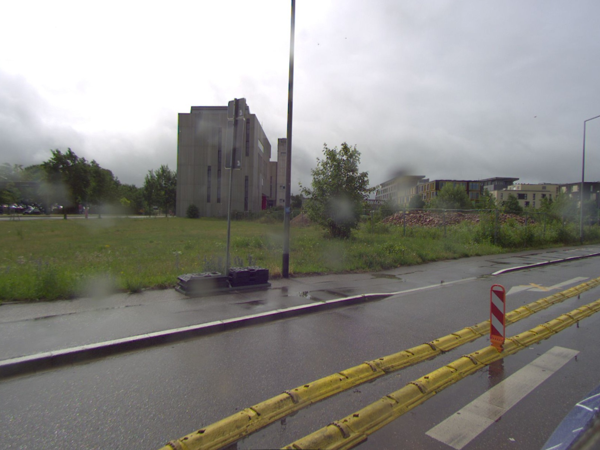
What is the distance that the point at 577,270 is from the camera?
1190 cm

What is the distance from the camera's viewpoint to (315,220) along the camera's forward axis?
20073mm

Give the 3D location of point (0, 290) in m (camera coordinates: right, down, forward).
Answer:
(-4.59, 0.96, 5.60)

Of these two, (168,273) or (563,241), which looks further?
(563,241)

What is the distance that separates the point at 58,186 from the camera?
54499 millimetres

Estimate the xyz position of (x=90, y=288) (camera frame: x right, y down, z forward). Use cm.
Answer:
(-359, 105, 629)

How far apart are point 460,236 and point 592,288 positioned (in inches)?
500

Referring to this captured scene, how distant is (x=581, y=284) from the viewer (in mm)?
8754

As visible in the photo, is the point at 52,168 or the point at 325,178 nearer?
the point at 325,178

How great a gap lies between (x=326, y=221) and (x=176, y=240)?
319 inches

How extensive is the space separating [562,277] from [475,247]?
6.23m

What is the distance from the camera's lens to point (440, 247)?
52.1ft

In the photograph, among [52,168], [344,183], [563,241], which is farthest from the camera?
[52,168]

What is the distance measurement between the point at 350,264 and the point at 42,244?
1360 centimetres

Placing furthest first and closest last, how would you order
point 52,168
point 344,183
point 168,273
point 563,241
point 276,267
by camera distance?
point 52,168
point 563,241
point 344,183
point 276,267
point 168,273

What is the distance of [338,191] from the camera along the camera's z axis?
20.4 meters

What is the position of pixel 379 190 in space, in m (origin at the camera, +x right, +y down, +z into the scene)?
(4.30, -1.80, 20.37)

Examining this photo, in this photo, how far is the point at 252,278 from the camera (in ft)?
24.0

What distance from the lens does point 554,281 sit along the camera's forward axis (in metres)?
9.54

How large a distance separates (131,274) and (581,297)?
8.79 meters

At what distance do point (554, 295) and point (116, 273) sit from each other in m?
8.73

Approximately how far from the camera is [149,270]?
826 centimetres

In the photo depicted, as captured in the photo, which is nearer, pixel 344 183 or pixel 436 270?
pixel 436 270
